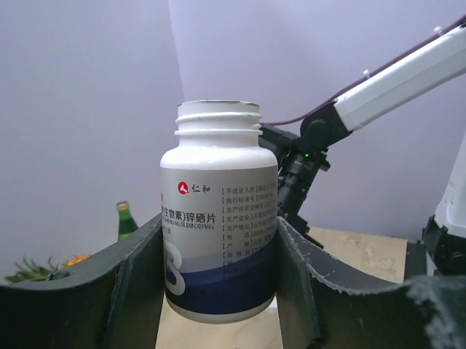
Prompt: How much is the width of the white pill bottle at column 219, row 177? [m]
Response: 0.046m

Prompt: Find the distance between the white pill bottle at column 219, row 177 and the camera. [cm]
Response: 10.1cm

